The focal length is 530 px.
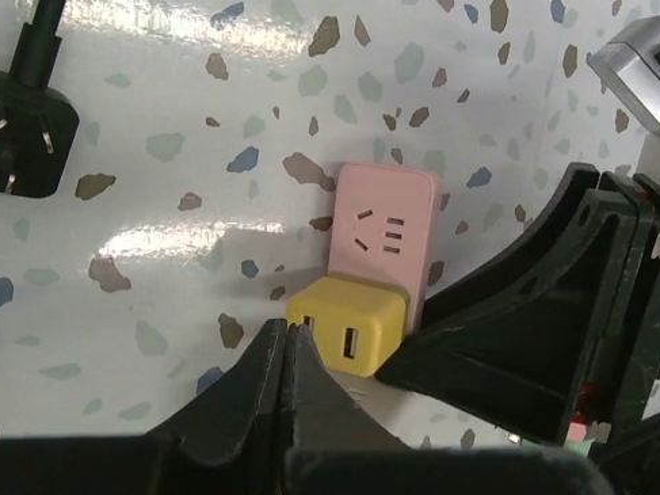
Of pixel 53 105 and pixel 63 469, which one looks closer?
pixel 63 469

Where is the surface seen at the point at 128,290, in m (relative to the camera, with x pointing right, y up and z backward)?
(-0.082, -0.018, -0.213)

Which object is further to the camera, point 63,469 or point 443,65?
point 443,65

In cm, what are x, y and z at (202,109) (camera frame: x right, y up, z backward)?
(-5.1, 5.5, -21.0)

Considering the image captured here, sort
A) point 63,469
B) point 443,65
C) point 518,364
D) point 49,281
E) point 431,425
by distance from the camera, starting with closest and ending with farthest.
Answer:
point 63,469 < point 49,281 < point 518,364 < point 443,65 < point 431,425

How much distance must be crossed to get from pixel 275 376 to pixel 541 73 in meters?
0.282

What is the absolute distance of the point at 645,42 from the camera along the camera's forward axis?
17.9 centimetres

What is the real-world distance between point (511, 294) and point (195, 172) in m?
0.136

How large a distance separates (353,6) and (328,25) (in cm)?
1.6

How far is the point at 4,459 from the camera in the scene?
3.2 cm

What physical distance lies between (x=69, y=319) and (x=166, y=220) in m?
0.053

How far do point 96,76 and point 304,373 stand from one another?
0.144 m

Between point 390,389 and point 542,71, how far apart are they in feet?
0.684

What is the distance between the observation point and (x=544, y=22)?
303mm

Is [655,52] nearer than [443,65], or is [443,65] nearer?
[655,52]

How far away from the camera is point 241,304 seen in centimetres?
24.4

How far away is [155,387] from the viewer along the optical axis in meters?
0.231

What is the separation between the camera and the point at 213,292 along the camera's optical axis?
0.234 metres

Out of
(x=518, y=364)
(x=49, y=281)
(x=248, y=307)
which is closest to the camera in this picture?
(x=49, y=281)

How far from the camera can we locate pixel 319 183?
0.249 meters

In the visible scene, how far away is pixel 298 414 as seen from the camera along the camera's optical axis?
0.082m

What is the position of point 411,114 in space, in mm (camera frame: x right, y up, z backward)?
(41, 67, -268)

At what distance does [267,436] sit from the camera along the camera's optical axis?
0.245 feet
